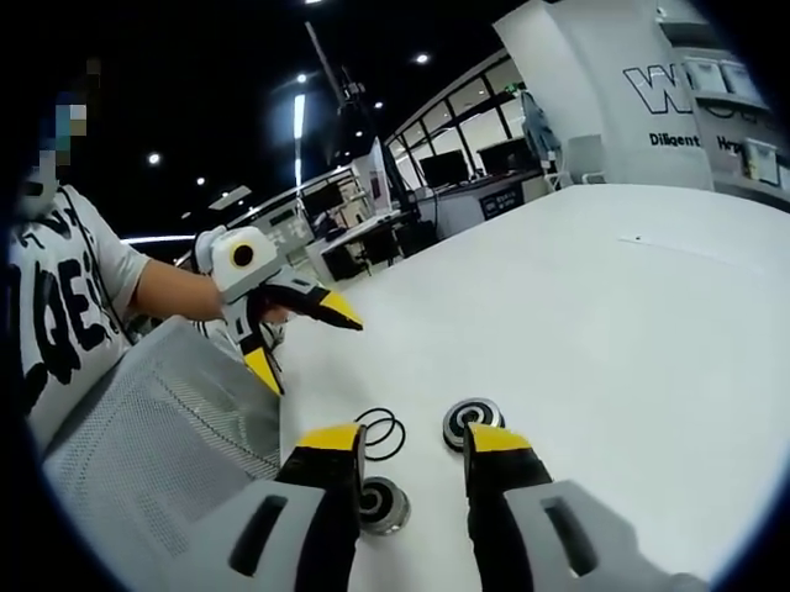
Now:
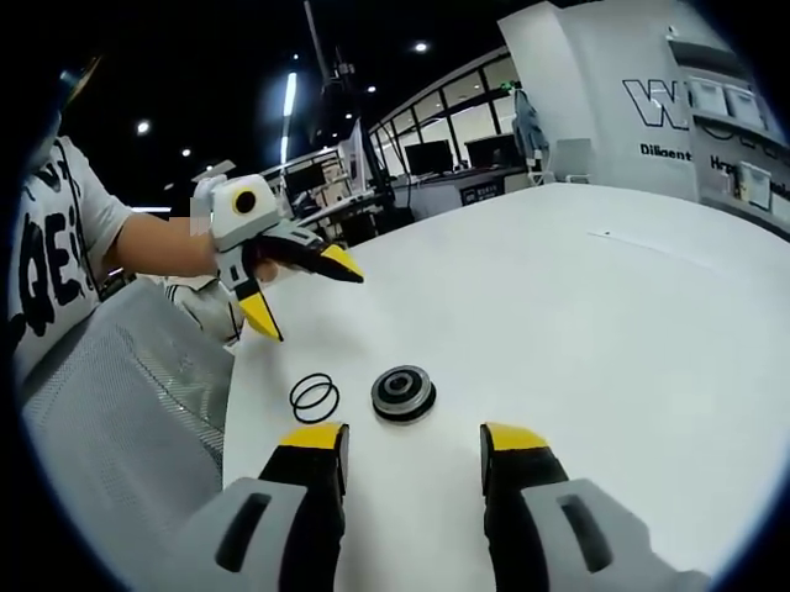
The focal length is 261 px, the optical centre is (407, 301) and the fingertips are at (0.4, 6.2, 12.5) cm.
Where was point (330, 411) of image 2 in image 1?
[398, 446]
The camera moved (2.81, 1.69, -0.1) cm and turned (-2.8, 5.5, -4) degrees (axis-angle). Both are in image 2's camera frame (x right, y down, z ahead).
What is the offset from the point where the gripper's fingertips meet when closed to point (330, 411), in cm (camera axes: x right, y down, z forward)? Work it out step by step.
In image 1: (398, 446)
Lens distortion: too large to triangulate
Depth ~ 18.6 cm
Right of the camera ~ -6.1 cm
Down from the camera ~ 8.6 cm
Offset = (right, down, depth) - fingertips = (-6.1, 8.6, 18.6) - (0.4, 6.2, 12.5) = (-6.5, 2.4, 6.1) cm
Between the fingers? no
